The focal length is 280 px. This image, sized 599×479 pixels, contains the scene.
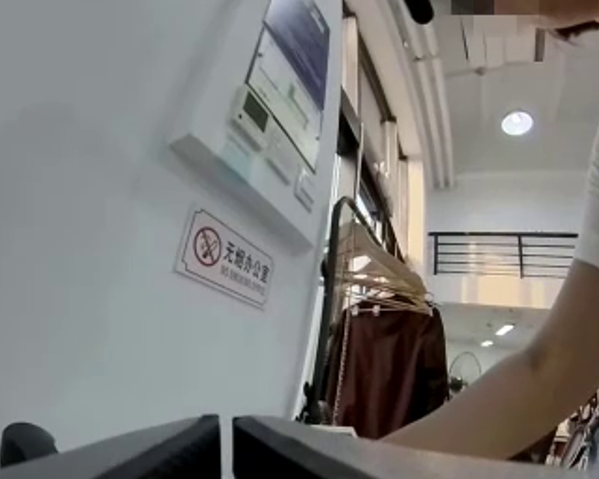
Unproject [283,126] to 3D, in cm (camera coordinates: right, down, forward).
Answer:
(-2.8, -24.6, 60.5)

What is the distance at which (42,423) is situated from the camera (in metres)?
0.182

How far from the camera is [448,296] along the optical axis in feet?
16.660

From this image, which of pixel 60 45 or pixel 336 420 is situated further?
pixel 336 420

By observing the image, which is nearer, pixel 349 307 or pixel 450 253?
pixel 349 307

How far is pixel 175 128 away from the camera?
0.393 meters

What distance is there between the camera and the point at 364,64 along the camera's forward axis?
3.453m

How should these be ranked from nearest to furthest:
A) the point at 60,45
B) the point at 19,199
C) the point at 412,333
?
the point at 19,199, the point at 60,45, the point at 412,333

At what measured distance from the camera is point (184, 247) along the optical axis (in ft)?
1.327

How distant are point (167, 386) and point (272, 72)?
64.8 centimetres

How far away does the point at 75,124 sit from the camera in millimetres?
259

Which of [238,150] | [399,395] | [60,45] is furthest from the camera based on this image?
[399,395]

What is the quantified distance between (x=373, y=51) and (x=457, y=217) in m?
3.525

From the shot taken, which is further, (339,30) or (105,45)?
(339,30)

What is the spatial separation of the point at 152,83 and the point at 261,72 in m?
0.254

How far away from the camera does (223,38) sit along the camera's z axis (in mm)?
470

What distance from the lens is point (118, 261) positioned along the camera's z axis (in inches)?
11.94

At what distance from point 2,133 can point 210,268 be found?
34.9cm

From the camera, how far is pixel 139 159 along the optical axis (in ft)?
1.119

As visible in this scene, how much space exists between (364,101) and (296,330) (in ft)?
11.532

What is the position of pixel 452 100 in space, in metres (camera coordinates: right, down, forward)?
(2.716, -2.424, 4.718)

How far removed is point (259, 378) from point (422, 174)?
5191 mm

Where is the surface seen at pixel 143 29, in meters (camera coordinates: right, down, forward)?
(-0.216, -0.337, 0.345)
